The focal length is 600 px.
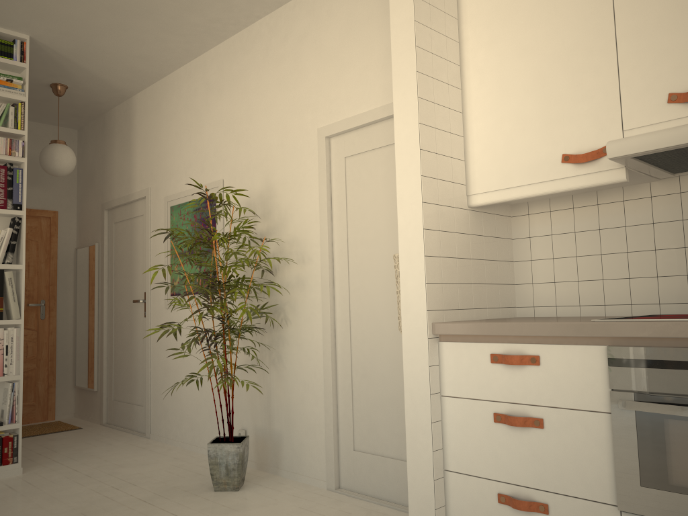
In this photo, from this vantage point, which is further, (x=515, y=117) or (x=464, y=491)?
(x=515, y=117)

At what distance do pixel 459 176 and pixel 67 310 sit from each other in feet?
16.1

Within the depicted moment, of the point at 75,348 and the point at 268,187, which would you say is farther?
the point at 75,348

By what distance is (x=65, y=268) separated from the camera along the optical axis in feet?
19.5

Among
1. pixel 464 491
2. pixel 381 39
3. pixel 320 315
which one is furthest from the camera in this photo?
pixel 320 315

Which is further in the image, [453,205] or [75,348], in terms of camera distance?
[75,348]

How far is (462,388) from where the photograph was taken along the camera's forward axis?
6.66 feet

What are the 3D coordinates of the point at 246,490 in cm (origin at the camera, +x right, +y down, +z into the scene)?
(-54, 131, 330)

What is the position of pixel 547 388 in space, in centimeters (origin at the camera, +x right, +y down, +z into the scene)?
(62, 41, 181)

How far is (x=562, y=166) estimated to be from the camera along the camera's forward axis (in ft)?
6.70

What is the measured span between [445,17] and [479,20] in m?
0.13

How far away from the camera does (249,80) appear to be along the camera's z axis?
398cm

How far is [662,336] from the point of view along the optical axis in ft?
5.12

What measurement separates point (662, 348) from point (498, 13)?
4.47 feet

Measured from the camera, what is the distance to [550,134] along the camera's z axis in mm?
2079

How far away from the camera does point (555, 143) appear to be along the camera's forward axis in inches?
81.3

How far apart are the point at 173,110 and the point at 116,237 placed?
1.42m

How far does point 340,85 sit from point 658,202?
183 cm

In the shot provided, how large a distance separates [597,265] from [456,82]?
2.93 feet

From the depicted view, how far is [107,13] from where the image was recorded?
3.78m

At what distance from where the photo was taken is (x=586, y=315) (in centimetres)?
230

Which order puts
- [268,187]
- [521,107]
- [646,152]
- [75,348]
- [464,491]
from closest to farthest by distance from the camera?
[646,152] < [464,491] < [521,107] < [268,187] < [75,348]

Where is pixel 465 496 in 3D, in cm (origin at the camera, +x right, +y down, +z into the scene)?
(41, 82, 200)
